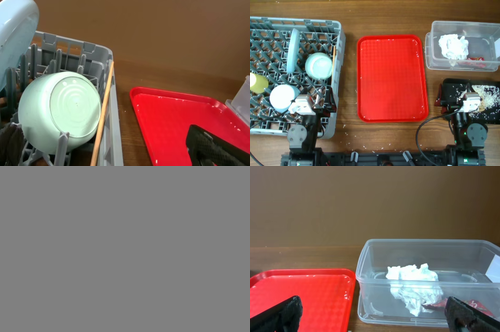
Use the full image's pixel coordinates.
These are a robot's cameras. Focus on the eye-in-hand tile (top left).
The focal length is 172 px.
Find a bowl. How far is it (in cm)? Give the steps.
Pixel: (60, 109)
Opposite edges: (47, 75), (73, 148)
Apparent span = √((73 − 47)² + (148 − 75)²) = 77 px
True span ≈ 10.0 cm
Depth = focal length × true span / apparent span = 172 × 10.0 / 77 = 22.3 cm
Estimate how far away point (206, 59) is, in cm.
67.3
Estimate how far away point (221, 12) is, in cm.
57.7
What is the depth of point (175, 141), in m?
0.346
